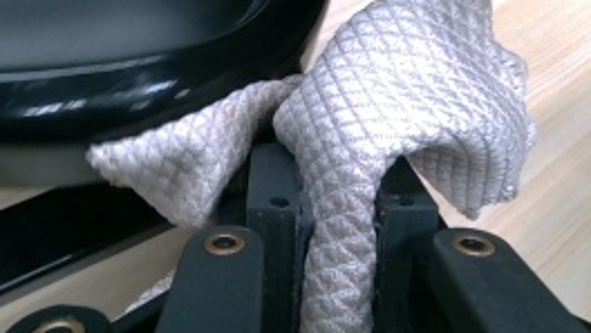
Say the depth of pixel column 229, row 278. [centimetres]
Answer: 6.5 centimetres or so.
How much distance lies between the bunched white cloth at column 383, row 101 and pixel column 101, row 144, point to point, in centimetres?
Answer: Roughly 5.2 centimetres in a straight line.
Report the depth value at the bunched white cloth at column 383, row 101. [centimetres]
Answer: 8.5 centimetres from the camera.
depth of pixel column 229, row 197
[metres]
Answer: It's about 0.093 metres away.
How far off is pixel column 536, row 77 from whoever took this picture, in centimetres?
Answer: About 25.3 centimetres from the camera.
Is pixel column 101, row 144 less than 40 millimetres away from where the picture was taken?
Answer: no
